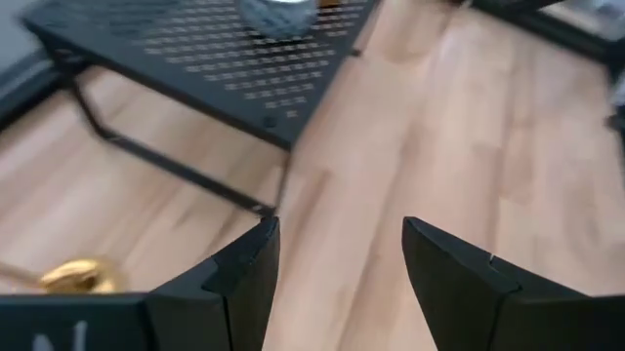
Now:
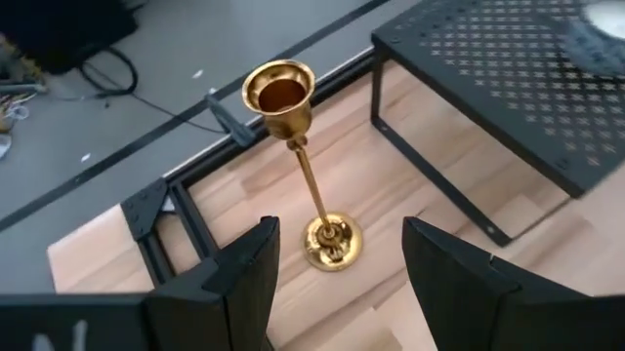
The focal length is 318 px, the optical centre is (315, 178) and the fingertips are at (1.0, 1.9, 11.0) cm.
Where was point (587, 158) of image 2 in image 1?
[286, 112]
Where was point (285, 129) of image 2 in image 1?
out of view
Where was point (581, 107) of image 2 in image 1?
[272, 69]
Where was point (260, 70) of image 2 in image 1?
out of view
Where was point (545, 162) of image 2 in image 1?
[250, 124]
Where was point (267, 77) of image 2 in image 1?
out of view
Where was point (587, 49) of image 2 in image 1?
[257, 14]
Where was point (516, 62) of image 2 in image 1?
[206, 35]
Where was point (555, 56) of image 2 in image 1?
[241, 26]
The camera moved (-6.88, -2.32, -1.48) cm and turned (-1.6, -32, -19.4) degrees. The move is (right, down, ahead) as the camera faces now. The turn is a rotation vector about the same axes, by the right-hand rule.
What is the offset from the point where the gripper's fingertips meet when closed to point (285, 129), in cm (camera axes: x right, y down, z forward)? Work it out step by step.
In image 1: out of view, so can't triangulate
Depth ≈ 14.7 cm
Right of the camera = (x − centre x) × depth ÷ focal length = (285 − 315) × 14.7 ÷ 318 = -1.4 cm
Down from the camera = (y − centre y) × depth ÷ focal length = (129 − 178) × 14.7 ÷ 318 = -2.3 cm
From the fingertips = (right, down, depth) − fingertips = (-1.4, -2.3, 14.7) − (1.0, 1.9, 11.0) = (-2.4, -4.2, 3.7) cm
Between the fingers? no
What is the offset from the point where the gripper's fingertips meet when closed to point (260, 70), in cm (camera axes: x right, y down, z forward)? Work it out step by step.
In image 1: out of view, so can't triangulate
Depth ≈ 14.6 cm
Right of the camera = (x − centre x) × depth ÷ focal length = (260 − 315) × 14.6 ÷ 318 = -2.5 cm
Down from the camera = (y − centre y) × depth ÷ focal length = (70 − 178) × 14.6 ÷ 318 = -5.0 cm
From the fingertips = (right, down, depth) − fingertips = (-2.5, -5.0, 14.6) − (1.0, 1.9, 11.0) = (-3.5, -6.9, 3.6) cm
Between the fingers? no
